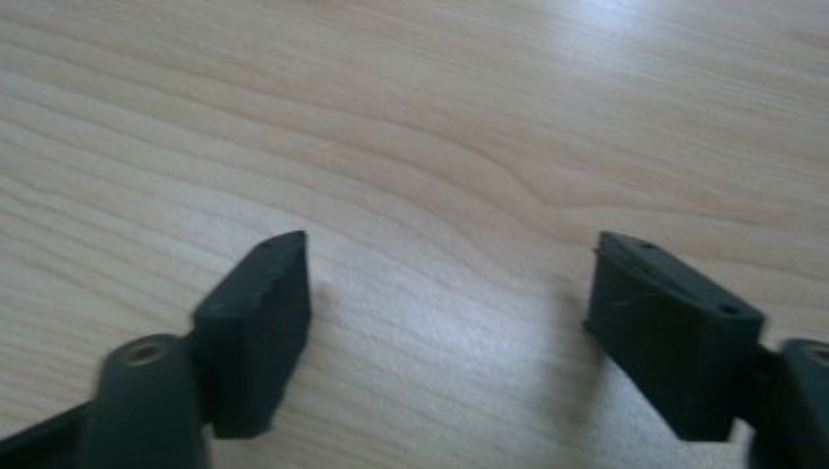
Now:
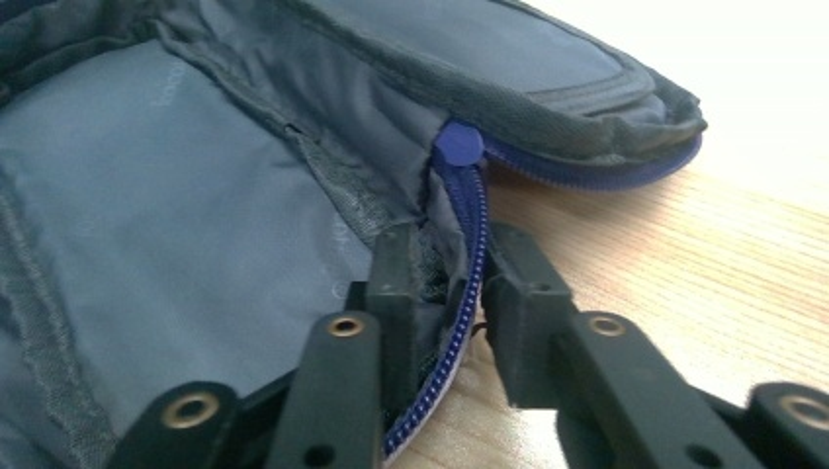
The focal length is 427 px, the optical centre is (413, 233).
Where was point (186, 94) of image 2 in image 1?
out of view
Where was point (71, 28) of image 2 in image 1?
out of view
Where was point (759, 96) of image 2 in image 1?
out of view
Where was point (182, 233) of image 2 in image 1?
out of view
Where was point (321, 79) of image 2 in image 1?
out of view
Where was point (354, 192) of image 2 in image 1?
out of view
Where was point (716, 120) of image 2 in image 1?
out of view
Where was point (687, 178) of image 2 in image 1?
out of view
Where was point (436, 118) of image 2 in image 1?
out of view
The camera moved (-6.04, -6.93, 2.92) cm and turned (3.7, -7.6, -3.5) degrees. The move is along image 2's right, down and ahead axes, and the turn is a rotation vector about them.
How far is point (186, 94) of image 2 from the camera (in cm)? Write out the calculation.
Match in image 1: out of view, so can't triangulate
Depth ≈ 17.3 cm
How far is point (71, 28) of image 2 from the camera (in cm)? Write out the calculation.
Match in image 1: out of view, so can't triangulate
Depth ≈ 18.2 cm
